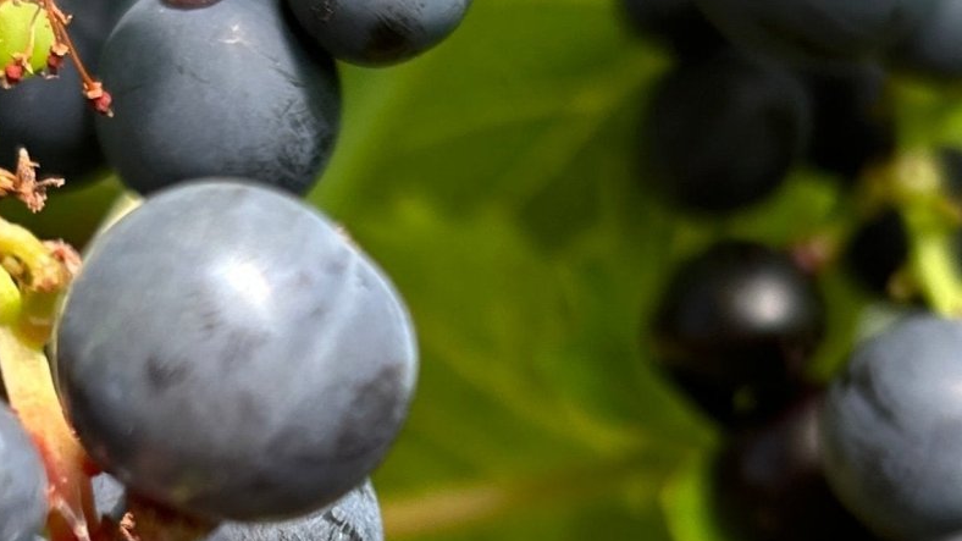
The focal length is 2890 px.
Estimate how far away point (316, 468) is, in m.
0.128
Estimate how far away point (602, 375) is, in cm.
27.0
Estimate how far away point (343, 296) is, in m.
0.129
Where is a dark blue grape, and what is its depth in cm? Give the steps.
Location: (235, 353)
Edges: (73, 286), (401, 423)
Apparent span = √((401 − 73)² + (423 − 286)²) = 355 px
Real span ≈ 1.6 cm
Distance = focal length × real span / apparent span = 2890 × 1.6 / 355 = 13.0 cm
